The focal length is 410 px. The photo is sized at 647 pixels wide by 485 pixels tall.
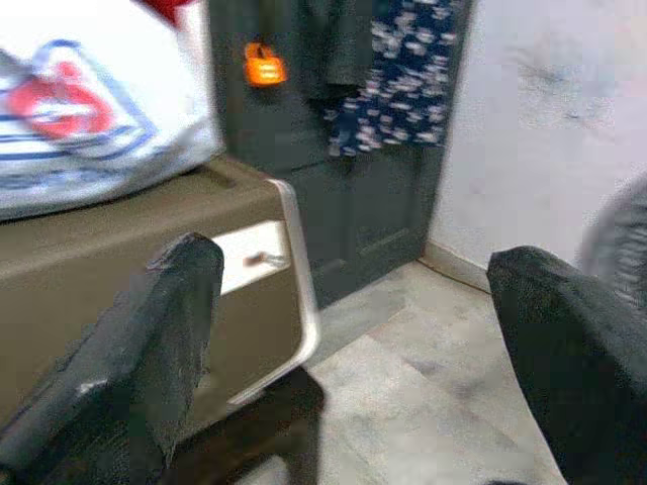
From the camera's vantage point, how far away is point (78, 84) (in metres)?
0.351

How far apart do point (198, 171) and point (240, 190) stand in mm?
97

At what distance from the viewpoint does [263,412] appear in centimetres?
50.9

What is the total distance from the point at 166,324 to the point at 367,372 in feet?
3.547

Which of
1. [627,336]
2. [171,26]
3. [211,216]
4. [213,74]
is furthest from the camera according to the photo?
[213,74]

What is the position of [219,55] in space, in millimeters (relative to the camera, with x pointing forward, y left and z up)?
(770, 192, 345)

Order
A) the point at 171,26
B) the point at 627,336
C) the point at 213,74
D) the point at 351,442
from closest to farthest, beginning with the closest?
the point at 627,336 → the point at 171,26 → the point at 213,74 → the point at 351,442

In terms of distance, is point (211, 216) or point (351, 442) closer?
point (211, 216)

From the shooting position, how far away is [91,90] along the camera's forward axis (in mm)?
359

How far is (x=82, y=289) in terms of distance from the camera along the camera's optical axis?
310 mm

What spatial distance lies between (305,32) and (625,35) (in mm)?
734

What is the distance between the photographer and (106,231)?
1.088 ft

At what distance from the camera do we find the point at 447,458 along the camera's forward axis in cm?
90.2

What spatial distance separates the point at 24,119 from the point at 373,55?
29.42 inches

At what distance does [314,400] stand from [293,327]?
139 mm

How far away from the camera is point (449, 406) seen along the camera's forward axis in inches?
39.69

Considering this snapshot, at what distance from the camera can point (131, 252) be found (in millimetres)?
329

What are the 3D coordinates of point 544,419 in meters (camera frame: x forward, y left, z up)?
(0.079, -0.043, -0.035)

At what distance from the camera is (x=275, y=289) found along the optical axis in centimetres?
42.5

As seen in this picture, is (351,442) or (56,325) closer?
(56,325)

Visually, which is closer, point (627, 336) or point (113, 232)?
point (627, 336)

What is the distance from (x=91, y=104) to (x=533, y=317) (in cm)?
39.1

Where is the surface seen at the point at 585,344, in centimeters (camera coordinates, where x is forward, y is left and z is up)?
(6.6, -4.2, -1.7)
